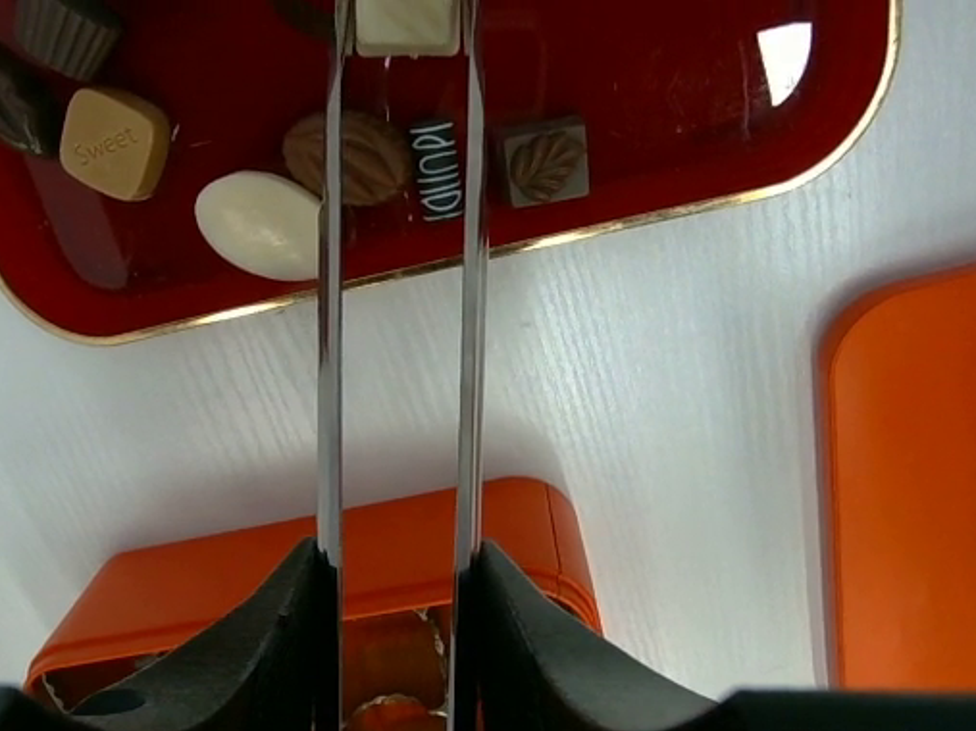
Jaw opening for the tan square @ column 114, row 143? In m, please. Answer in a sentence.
The width across the tan square @ column 114, row 143 works out to 0.027 m.
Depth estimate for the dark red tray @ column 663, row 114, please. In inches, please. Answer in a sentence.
The distance from the camera to the dark red tray @ column 663, row 114 is 7.7 in.
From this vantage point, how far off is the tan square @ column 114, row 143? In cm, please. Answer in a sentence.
The tan square @ column 114, row 143 has a depth from the camera of 20.1 cm.
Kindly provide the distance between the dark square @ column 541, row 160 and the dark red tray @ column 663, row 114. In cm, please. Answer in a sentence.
Taking depth into account, the dark square @ column 541, row 160 and the dark red tray @ column 663, row 114 are 3.6 cm apart.
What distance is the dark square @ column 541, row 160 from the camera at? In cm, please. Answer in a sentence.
From the viewpoint of this photo, the dark square @ column 541, row 160 is 19.2 cm away.
